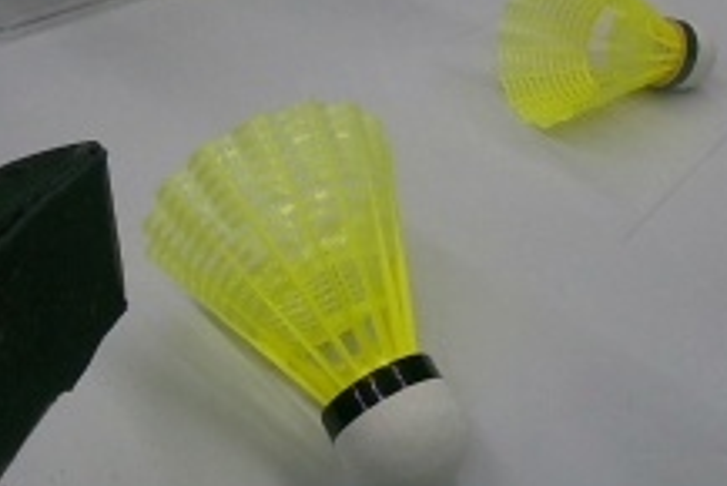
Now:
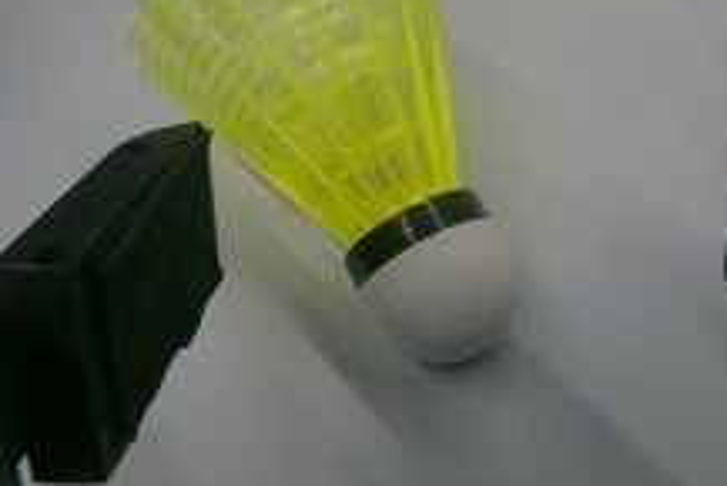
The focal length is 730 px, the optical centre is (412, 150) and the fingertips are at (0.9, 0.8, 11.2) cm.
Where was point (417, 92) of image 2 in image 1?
[383, 273]
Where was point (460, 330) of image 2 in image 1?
[421, 473]
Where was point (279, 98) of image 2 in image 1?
[272, 277]
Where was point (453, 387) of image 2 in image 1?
out of view
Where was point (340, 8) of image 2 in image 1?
[323, 205]
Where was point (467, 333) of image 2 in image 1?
[426, 476]
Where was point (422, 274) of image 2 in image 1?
[389, 424]
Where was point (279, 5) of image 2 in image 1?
[276, 202]
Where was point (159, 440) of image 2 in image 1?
out of view
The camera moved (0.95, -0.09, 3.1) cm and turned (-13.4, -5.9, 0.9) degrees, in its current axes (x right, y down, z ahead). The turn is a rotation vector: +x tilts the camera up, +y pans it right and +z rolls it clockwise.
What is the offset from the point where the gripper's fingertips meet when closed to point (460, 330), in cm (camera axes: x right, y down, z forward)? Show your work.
In image 1: (421, 473)
Lens distortion: small
Corrected for the turn = (421, 473) rotated by (13.4, 5.9, -0.9) degrees = (497, 285)
Shift in y = 285 - 330 = -45 px
Pixels from centre = 285 - 150 = 135 px
Depth = (focal length * move down - pixels from centre * move ahead) / shift = (730 * (-0.09) - 135 * 3.1) / (-45) = (-65.7 - 418.5) / (-45) = -484.2 / (-45) = 10.8 cm
Right of the camera = (x - centre x) * depth / focal length = (460 - 412) * 10.8 / 730 = 0.7 cm
Down from the camera = (y - centre y) * depth / focal length = (330 - 150) * 10.8 / 730 = 2.7 cm
Offset = (right, down, depth) - fingertips = (0.7, 2.7, 10.8) - (0.9, 0.8, 11.2) = (-0.2, 1.9, -0.4) cm
Is that point where the fingertips would close? maybe
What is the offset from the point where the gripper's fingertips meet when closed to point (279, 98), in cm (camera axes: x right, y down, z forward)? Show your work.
In image 1: (272, 277)
Lens distortion: small
Corrected for the turn = (272, 277) rotated by (13.4, 5.9, -0.9) degrees = (351, 106)
Shift in x = 351 - 279 = 72 px
Pixels from centre = 351 - 412 = -61 px
Depth = (focal length * move right - pixels from centre * move ahead) / shift = (730 * 0.95 - (-61) * 3.1) / 72 = (693.5 - (-189.1)) / 72 = 882.6 / 72 = 12.3 cm
Right of the camera = (x - centre x) * depth / focal length = (279 - 412) * 12.3 / 730 = -2.2 cm
Down from the camera = (y - centre y) * depth / focal length = (98 - 150) * 12.3 / 730 = -0.9 cm
Offset = (right, down, depth) - fingertips = (-2.2, -0.9, 12.3) - (0.9, 0.8, 11.2) = (-3.1, -1.7, 1.1) cm
Is that point where the fingertips would close? no
